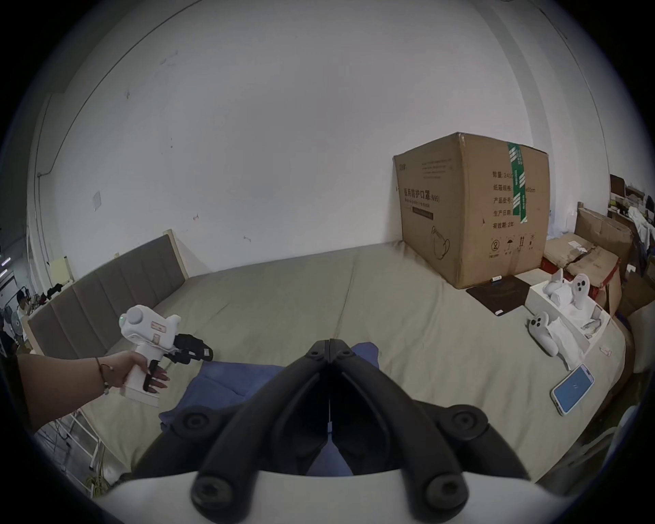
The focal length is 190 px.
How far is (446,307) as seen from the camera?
482 millimetres

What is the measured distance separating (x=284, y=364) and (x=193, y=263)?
3.817ft

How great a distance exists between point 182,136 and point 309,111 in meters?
0.84

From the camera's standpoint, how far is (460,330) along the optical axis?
39.1 cm

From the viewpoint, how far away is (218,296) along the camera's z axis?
800 mm

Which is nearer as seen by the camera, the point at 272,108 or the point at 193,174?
the point at 272,108

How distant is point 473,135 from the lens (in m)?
0.37

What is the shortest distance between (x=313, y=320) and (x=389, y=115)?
3.586ft

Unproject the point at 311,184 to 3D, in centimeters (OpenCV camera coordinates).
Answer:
(-8.4, -42.5, 100.0)

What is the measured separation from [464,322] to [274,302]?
61.7 centimetres

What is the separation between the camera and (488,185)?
0.42 m

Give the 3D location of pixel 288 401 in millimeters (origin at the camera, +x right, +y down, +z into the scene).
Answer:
(-15, 52, 59)

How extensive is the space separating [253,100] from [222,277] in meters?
1.06

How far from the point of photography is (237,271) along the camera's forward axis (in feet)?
3.52

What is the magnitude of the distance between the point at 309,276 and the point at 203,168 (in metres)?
0.94

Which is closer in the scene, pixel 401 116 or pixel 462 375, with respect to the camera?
pixel 462 375

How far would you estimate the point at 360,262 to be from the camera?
886 millimetres

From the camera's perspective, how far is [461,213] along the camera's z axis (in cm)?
47.8

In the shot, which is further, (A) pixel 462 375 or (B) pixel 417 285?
(B) pixel 417 285

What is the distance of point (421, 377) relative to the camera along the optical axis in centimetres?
31.0

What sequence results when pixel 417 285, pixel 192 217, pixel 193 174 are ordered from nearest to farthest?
pixel 417 285 < pixel 193 174 < pixel 192 217

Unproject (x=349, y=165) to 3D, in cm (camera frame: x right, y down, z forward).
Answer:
(12.1, -52.4, 95.9)

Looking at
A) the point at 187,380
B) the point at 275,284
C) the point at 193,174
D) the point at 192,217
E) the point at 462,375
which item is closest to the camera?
the point at 462,375
